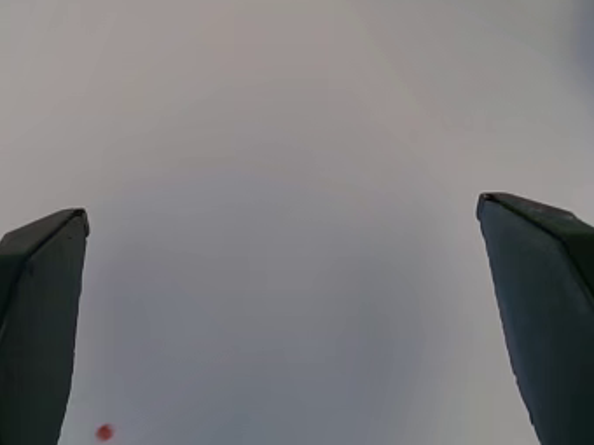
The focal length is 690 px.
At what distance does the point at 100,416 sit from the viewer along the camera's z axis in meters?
0.18

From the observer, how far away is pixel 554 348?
98mm

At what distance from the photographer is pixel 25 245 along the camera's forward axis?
10.0 centimetres

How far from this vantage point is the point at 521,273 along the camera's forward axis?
0.360ft

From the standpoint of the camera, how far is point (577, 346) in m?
0.09
